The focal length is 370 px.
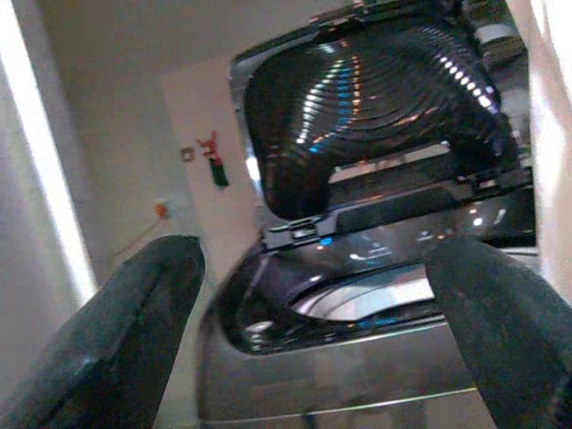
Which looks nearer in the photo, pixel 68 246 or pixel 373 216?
pixel 68 246

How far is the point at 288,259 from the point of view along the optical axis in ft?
2.284

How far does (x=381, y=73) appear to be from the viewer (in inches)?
25.99

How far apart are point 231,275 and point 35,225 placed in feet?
0.894

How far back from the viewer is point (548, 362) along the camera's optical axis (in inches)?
2.38

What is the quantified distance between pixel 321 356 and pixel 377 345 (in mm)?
48

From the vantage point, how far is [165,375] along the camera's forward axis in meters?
0.075

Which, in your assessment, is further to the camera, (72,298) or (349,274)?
(349,274)

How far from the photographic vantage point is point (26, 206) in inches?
11.14

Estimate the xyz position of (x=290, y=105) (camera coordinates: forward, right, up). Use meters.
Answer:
(0.689, 0.003, 0.211)

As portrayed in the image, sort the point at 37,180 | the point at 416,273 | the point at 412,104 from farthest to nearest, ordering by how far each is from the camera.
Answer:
the point at 416,273 → the point at 412,104 → the point at 37,180

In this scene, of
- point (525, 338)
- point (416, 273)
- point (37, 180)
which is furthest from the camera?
point (416, 273)

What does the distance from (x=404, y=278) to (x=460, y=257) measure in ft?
2.422

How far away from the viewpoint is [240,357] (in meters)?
0.326

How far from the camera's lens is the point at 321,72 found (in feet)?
2.250

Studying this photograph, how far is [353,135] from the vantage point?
66.0cm

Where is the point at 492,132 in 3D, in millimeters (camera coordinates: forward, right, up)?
(645, 365, 151)

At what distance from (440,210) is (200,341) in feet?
1.721

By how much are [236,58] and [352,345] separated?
655mm

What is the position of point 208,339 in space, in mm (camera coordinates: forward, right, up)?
(351, -77, -118)

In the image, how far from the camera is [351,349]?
0.301 m

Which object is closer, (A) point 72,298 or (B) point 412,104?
(A) point 72,298

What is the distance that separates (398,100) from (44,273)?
58.9 cm
